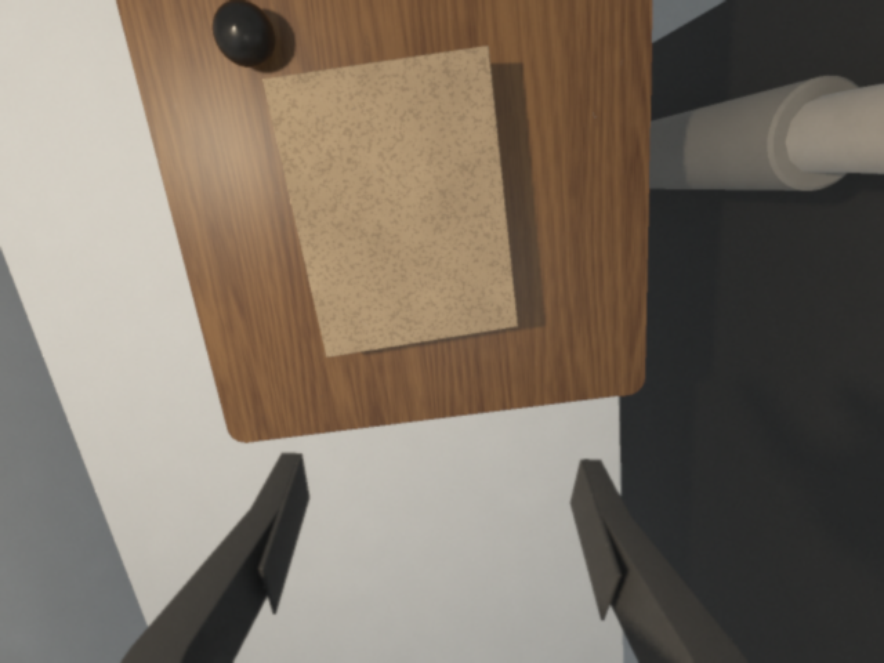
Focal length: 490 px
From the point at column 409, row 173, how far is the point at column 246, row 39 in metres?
0.14
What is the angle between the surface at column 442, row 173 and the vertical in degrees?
90
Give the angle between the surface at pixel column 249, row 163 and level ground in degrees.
0
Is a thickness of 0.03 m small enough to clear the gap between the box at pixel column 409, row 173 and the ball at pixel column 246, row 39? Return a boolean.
false
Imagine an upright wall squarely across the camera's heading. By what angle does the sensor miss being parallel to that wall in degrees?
73
